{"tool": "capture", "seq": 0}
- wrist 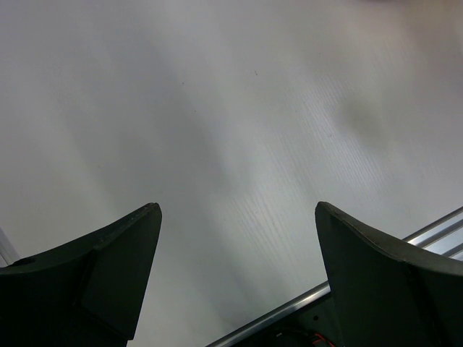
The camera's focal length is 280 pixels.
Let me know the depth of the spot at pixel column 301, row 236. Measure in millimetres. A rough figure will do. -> Approx. 354 millimetres.
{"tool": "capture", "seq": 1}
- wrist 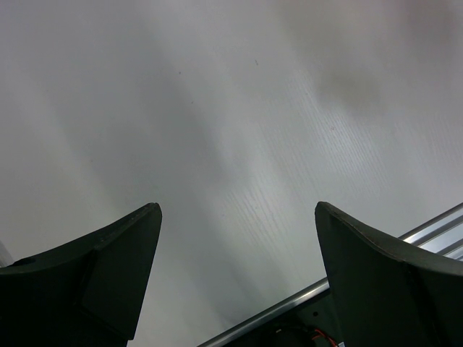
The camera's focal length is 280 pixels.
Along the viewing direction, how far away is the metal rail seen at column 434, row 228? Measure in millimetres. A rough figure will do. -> Approx. 360 millimetres.
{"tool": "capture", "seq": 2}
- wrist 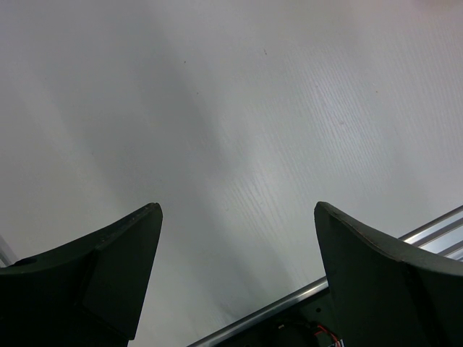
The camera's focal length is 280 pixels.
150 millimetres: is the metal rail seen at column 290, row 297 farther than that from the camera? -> Yes.
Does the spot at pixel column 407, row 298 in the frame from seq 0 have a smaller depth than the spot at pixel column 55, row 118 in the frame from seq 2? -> Yes.
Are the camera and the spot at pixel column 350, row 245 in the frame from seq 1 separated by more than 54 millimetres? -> Yes.
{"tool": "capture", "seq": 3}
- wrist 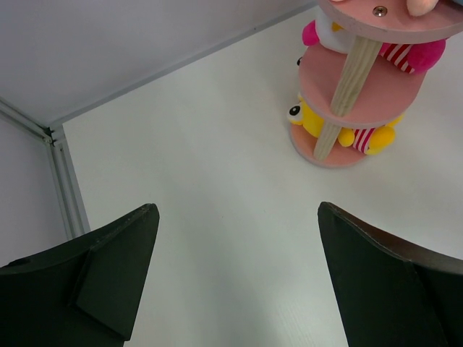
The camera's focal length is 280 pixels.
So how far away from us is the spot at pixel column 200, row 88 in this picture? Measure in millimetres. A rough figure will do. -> Approx. 690 millimetres.
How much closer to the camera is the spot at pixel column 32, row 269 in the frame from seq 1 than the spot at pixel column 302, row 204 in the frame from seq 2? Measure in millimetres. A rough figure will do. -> 269 millimetres.
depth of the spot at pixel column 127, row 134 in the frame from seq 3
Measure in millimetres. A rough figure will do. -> Approx. 672 millimetres.
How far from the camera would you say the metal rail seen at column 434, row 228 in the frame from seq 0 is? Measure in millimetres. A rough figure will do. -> Approx. 367 millimetres.
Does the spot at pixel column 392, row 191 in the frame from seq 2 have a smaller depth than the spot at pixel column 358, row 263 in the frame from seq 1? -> No.
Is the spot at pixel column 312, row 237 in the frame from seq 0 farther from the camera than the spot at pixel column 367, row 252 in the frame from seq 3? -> Yes.
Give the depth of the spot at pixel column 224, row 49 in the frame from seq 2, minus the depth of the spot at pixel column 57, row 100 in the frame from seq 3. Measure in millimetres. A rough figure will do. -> -384 millimetres.
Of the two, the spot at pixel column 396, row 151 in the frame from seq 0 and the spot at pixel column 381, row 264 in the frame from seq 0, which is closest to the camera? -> The spot at pixel column 381, row 264 in the frame from seq 0.
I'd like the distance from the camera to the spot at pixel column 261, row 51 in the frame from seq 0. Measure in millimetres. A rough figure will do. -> Approx. 328 millimetres.
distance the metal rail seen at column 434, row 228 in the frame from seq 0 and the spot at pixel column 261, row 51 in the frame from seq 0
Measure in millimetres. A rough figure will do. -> Approx. 318 millimetres.
